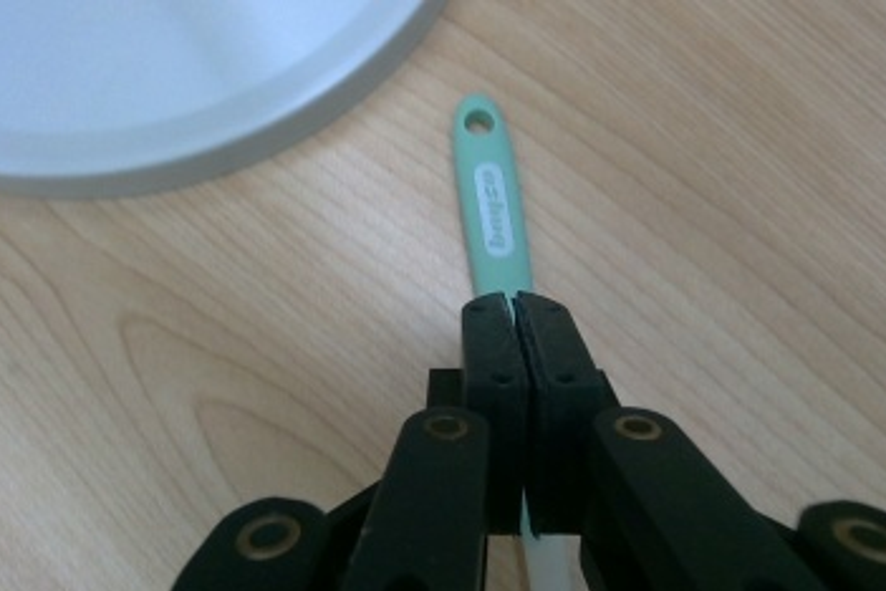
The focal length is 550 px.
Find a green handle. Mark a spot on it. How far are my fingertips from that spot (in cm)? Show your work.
Where the fingertips would meet: at (507, 334), depth ~ 11.2 cm
Green handle: at (488, 185), depth ~ 13.7 cm
Ahead = object depth - fingertip depth = 13.7 - 11.2 = 2.5 cm
Right of the fingertips ~ -0.3 cm
Down from the fingertips ~ -3.6 cm
Straight-line distance = sqrt(ahead**2 + right**2 + down**2) = sqrt(2.5**2 + (-0.3)**2 + (-3.6)**2) = 4.4 cm
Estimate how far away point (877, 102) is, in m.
0.153
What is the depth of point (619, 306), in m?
0.138
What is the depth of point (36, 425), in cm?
12.6
